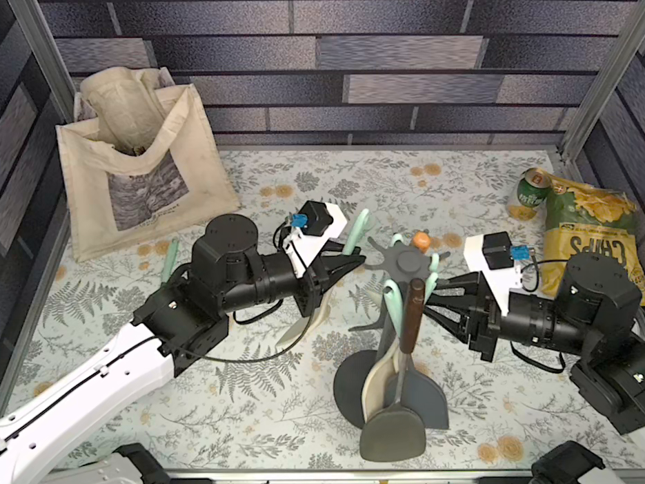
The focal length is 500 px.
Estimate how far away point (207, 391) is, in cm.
87.0
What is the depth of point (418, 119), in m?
1.215
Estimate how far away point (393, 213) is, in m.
1.118
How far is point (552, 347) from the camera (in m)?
0.562
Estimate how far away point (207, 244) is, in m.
0.522
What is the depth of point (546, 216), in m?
1.048
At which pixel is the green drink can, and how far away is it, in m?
(535, 183), 1.022 m
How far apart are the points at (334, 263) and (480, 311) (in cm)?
17.6
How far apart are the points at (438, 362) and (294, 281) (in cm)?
43.9
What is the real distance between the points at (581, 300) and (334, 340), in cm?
50.3
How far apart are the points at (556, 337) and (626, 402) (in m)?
0.086
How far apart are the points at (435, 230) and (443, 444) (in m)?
0.431
